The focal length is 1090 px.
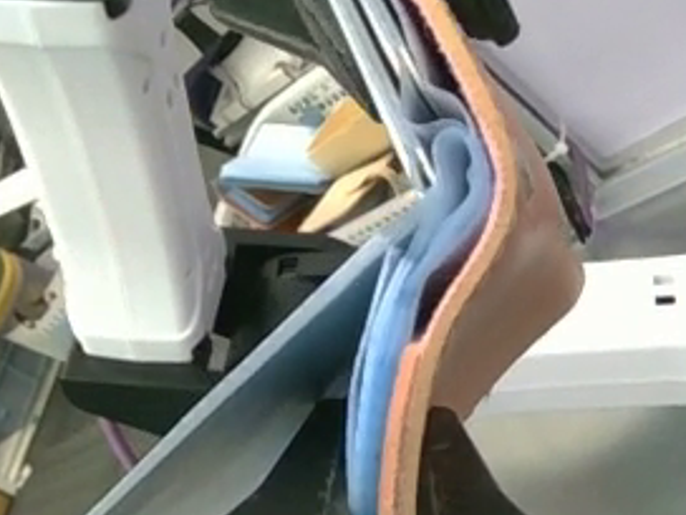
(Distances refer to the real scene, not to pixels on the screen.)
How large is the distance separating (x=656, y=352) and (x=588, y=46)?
37.4 centimetres

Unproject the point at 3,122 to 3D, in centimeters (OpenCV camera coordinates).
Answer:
(-19.5, -7.7, 64.3)

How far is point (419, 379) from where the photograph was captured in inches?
4.15

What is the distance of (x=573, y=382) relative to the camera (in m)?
0.44

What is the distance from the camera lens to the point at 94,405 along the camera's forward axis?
45.9 cm

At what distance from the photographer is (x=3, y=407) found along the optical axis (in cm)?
373.5

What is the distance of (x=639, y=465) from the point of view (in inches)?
25.11

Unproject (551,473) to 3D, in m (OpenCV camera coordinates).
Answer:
(0.134, 0.139, 0.690)

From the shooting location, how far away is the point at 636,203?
30.35 inches

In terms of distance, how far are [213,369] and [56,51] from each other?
0.16 metres

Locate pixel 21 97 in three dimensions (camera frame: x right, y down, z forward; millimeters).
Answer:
(-103, -51, 360)

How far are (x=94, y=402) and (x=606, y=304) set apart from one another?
0.704 feet

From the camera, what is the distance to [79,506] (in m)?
3.16

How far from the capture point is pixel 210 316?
449mm

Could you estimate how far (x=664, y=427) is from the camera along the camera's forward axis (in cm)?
63.8

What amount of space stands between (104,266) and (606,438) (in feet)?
1.22

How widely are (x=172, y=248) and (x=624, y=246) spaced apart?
0.43 meters
